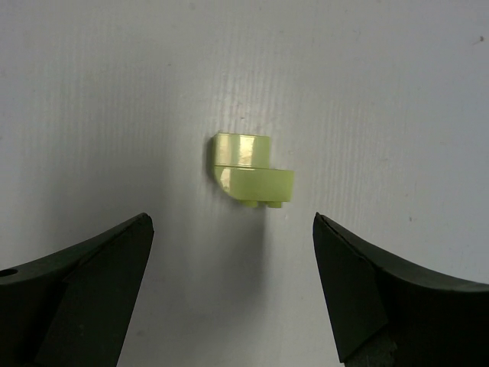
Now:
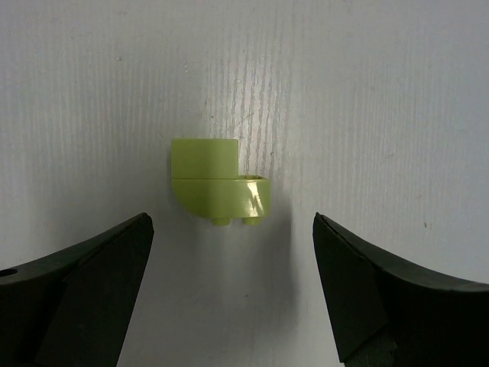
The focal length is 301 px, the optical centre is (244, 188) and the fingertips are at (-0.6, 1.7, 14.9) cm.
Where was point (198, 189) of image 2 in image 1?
[237, 176]
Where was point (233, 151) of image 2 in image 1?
[266, 145]
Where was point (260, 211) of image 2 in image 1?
[286, 197]
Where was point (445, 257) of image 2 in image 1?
[425, 247]
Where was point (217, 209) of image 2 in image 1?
[252, 193]
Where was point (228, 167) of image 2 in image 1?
[261, 159]
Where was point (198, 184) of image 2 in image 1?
[237, 171]
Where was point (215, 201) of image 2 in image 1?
[250, 186]
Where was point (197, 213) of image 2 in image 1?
[235, 196]
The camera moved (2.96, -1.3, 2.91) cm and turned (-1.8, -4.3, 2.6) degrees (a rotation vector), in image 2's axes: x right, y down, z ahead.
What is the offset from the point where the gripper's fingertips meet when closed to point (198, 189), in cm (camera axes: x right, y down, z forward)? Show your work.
Match in image 1: (237, 176)
Lens distortion: small
Without the rotation = (237, 176) rotated by (1.8, 4.3, -2.6) degrees = (259, 166)
Disparity in x = 259 − 198 = 61 px
Pixels from centre = 259 − 244 = 15 px
Depth = (focal length × move right − pixels from centre × move ahead) ÷ disparity = (301 × 2.96 − 15 × 2.91) ÷ 61 = (890.96 − 43.65) ÷ 61 = 847.31 ÷ 61 = 13.9 cm
Right of the camera = (x − centre x) × depth ÷ focal length = (198 − 244) × 13.9 ÷ 301 = -2.1 cm
Down from the camera = (y − centre y) × depth ÷ focal length = (189 − 188) × 13.9 ÷ 301 = 0.0 cm
From the fingertips = (right, down, depth) − fingertips = (-2.1, 0.0, 13.9) − (-0.6, 1.7, 14.9) = (-1.5, -1.7, -1.0) cm
Between the fingers? maybe
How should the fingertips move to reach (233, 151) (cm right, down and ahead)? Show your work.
Match in image 1: (266, 145)
Lens distortion: small
Without the rotation = (266, 145) rotated by (1.8, 4.3, -2.6) degrees = (287, 133)
Disparity in x = 287 − 233 = 54 px
Pixels from centre = 287 − 244 = 43 px
Depth = (focal length × move right − pixels from centre × move ahead) ÷ disparity = (301 × 2.96 − 43 × 2.91) ÷ 54 = (890.96 − 125.13) ÷ 54 = 765.83 ÷ 54 = 14.2 cm
Right of the camera = (x − centre x) × depth ÷ focal length = (233 − 244) × 14.2 ÷ 301 = -0.5 cm
Down from the camera = (y − centre y) × depth ÷ focal length = (151 − 188) × 14.2 ÷ 301 = -1.7 cm
From the fingertips = (right, down, depth) − fingertips = (-0.5, -1.7, 14.2) − (-0.6, 1.7, 14.9) = (0.1, -3.4, -0.7) cm
Between the fingers? no
